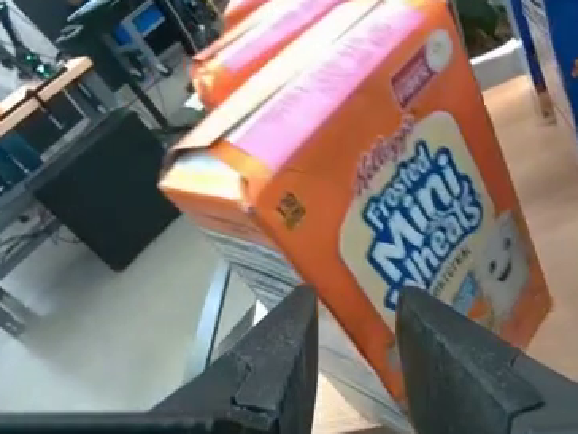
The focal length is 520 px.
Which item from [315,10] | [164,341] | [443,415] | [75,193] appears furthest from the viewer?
[75,193]

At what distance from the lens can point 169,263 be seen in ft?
7.75

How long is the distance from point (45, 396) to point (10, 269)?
1170 mm

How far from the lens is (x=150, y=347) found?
197.8 centimetres

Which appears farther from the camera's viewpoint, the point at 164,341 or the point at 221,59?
the point at 164,341

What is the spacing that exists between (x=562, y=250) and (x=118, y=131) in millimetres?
2459

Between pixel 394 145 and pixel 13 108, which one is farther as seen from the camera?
pixel 13 108

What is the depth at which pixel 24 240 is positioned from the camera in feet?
9.60

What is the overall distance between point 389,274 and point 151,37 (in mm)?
4537

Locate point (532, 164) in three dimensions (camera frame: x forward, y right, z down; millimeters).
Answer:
(236, 114, -25)

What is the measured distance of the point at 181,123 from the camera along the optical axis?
3.35m

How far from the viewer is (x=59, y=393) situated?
205.5 centimetres

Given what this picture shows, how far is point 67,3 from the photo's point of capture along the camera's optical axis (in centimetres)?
313.8

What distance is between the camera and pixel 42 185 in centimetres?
224.6

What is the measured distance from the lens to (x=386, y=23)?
0.390 ft

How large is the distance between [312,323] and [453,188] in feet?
0.22

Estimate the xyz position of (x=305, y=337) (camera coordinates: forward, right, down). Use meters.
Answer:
(0.083, 0.003, 0.019)

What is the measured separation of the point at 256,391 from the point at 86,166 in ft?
8.13

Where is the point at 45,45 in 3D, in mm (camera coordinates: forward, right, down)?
(3210, -1495, -1054)

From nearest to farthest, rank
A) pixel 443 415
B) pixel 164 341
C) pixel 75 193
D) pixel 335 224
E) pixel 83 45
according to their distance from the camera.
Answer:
pixel 443 415 → pixel 335 224 → pixel 164 341 → pixel 75 193 → pixel 83 45

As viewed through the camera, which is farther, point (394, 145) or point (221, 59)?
point (221, 59)

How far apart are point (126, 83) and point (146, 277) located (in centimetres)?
197.1

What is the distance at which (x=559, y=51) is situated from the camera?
167 millimetres
